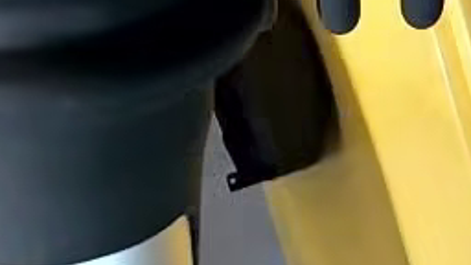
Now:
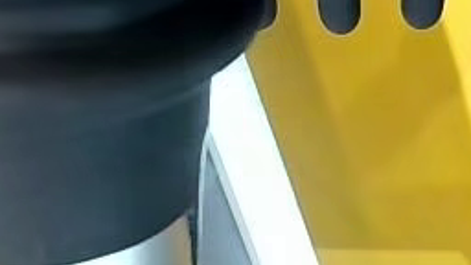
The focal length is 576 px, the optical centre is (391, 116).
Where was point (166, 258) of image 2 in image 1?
on the gripper
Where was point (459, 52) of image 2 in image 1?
out of view
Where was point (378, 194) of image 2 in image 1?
out of view
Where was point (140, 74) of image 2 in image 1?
on the gripper
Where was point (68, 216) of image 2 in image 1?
on the gripper
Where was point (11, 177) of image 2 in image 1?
on the gripper
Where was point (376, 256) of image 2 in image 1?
out of view
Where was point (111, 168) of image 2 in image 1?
on the gripper
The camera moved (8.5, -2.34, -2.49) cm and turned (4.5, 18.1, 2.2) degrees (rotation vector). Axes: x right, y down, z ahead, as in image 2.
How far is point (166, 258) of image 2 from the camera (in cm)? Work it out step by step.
Match in image 1: it moves with the camera, so can't triangulate
Depth ≈ 7.4 cm
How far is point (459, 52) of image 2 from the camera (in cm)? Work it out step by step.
Match in image 1: out of view, so can't triangulate
Depth ≈ 46.6 cm
